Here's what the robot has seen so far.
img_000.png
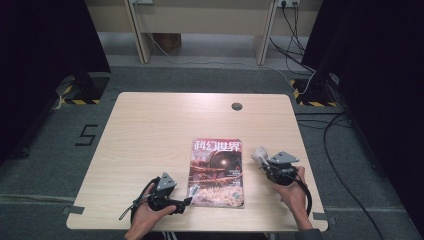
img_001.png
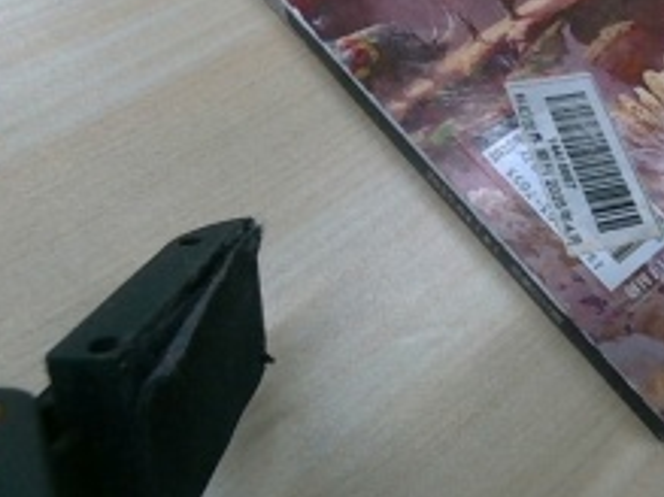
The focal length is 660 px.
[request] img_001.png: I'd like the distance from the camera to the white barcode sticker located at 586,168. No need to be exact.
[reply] Roughly 120 millimeters.
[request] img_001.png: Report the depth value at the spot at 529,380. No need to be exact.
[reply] Roughly 112 millimeters.
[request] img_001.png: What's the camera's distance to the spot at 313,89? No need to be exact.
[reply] 139 millimeters, roughly.
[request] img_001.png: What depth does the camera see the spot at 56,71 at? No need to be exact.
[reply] About 144 millimeters.
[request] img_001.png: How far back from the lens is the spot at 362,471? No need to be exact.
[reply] Looks like 108 millimeters.
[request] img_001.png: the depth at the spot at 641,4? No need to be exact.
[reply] The spot at 641,4 sits about 138 millimeters away.
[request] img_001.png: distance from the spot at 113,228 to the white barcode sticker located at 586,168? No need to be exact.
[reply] Just about 89 millimeters.
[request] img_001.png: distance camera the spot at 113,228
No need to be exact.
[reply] Approximately 128 millimeters.
